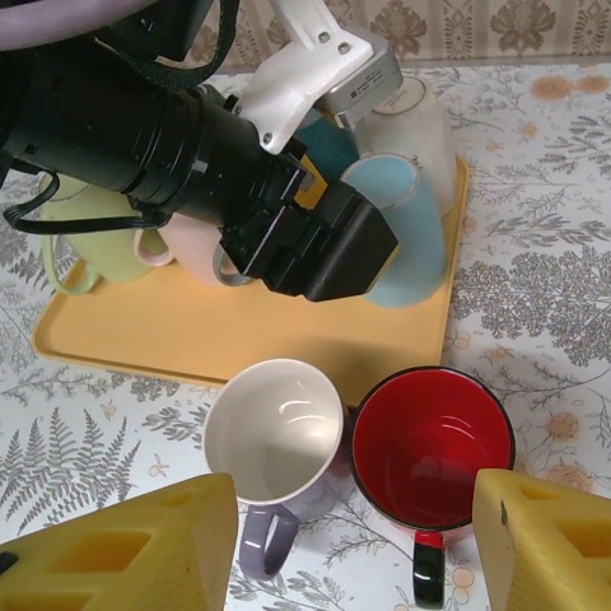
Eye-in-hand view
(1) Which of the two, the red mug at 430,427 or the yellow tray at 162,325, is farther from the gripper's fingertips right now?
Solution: The yellow tray.
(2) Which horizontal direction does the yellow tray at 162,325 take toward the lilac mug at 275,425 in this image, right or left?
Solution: Right.
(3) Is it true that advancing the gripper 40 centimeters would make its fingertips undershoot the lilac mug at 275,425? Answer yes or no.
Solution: No.
